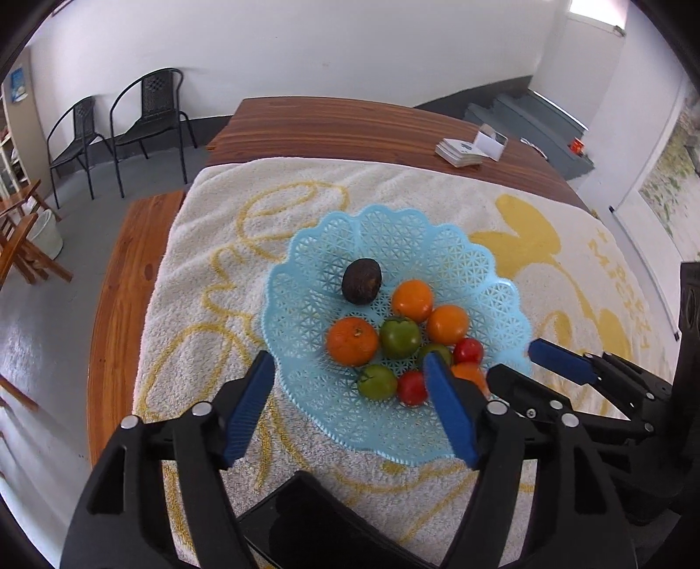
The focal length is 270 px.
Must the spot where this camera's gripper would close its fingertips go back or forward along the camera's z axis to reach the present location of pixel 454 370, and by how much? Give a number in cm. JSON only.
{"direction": "forward", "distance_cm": 4.3}

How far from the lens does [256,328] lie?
213mm

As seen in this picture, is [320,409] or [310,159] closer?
[320,409]

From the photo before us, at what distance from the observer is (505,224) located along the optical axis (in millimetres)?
365

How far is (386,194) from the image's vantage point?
1.123ft

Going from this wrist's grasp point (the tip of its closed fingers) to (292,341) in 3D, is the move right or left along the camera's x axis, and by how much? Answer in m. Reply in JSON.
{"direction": "left", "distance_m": 0.038}

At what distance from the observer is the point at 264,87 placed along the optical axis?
4.543 ft

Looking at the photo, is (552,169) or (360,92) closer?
(552,169)

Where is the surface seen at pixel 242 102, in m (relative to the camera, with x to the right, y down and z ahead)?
(-0.261, -0.461, 0.519)

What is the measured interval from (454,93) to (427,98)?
22.7 centimetres

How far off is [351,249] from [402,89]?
1887 mm

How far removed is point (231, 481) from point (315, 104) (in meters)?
0.70

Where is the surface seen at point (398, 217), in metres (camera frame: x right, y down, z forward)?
(0.049, -0.067, 0.250)

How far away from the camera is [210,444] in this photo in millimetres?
61

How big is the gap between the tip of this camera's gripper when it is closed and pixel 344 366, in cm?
6.9

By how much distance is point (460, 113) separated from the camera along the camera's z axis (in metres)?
1.63

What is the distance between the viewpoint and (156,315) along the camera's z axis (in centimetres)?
20.6

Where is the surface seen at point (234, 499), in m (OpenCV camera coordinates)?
(-0.082, 0.154, 0.137)

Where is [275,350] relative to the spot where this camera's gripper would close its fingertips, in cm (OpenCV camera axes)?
(-4.4, 0.4, 3.1)

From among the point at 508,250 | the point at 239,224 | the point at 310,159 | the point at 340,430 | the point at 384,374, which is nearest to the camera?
the point at 340,430

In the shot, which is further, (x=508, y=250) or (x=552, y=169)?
(x=552, y=169)

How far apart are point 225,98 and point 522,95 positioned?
2266mm

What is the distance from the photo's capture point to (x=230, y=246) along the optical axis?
255mm

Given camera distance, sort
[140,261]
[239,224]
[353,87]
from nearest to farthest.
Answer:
[239,224]
[140,261]
[353,87]

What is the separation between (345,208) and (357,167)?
4.17 inches

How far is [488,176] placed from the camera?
462 mm

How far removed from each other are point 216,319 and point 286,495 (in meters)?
0.15
